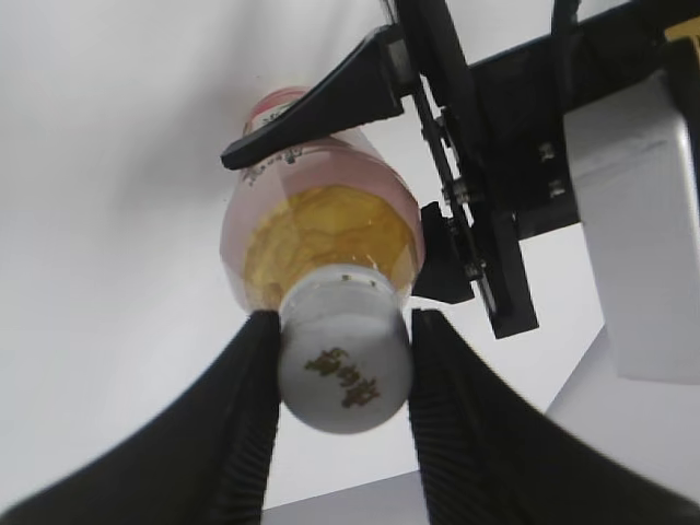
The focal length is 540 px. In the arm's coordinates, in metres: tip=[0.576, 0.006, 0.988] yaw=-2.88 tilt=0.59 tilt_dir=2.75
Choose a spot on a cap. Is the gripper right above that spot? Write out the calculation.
Cap: pixel (345, 354)
Spot straight below the gripper: (347, 355)
Error right in the image ≈ -0.005 m
Error up in the image ≈ 0.013 m
Image right, in the arm's axes = (cos(yaw), sin(yaw)) = (cos(-2.88), sin(-2.88)) = (-0.966, -0.259)
Image up, in the arm's axes = (-sin(yaw), cos(yaw)) = (0.259, -0.966)
Move = error right × image right + error up × image up = -0.005 × (-0.966, -0.259) + 0.013 × (0.259, -0.966) = (0.008, -0.011) m
New position = tip + move = (0.576, 0.006) + (0.008, -0.011) = (0.584, -0.005) m
Length of the move = √(0.008² + (-0.011)²) = 0.014 m
Lined up (within 0.02 m)? 0.014 < 0.02, so yes
